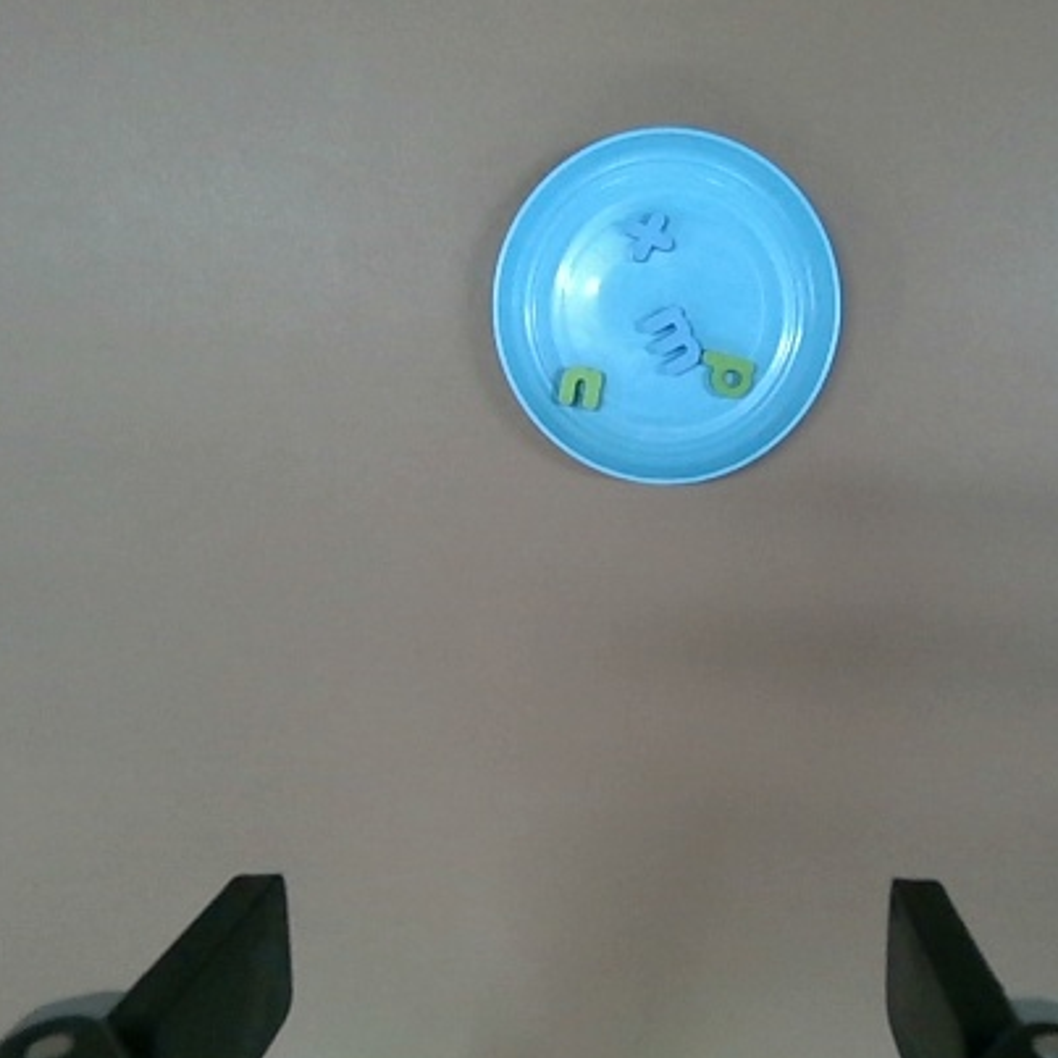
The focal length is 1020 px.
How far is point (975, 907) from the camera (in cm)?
70.1
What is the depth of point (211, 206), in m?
0.58
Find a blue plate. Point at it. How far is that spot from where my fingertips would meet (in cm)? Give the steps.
Where the fingertips would meet: pixel (587, 936), depth ≈ 16.4 cm
Blue plate: pixel (670, 284), depth ≈ 59.8 cm
Ahead = object depth − fingertip depth = 59.8 − 16.4 = 43.4 cm
Right of the fingertips ≈ 2.2 cm
Down from the fingertips ≈ -21.9 cm
Total distance = √(ahead² + right² + down²) = √(43.4² + 2.2² + (-21.9)²) = 48.7 cm
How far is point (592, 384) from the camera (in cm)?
60.4
